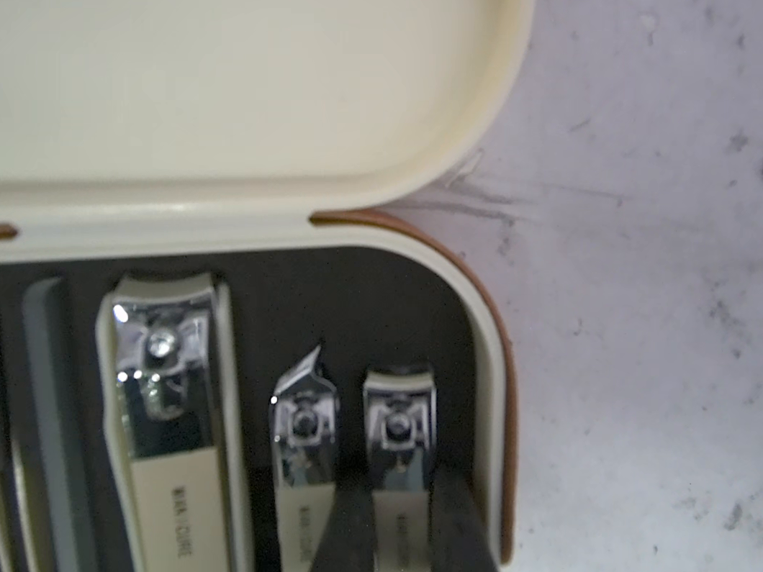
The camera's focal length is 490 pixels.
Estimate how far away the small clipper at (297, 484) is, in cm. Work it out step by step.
True span ≈ 1.0 cm
Edge pixels: (276, 484), (335, 484)
Apparent span = 335 − 276 = 59 px
Depth = focal length × true span / apparent span = 490 × 1.0 / 59 = 8.3 cm
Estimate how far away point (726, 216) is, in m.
0.109
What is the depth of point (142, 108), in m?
0.070
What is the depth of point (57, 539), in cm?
8.0
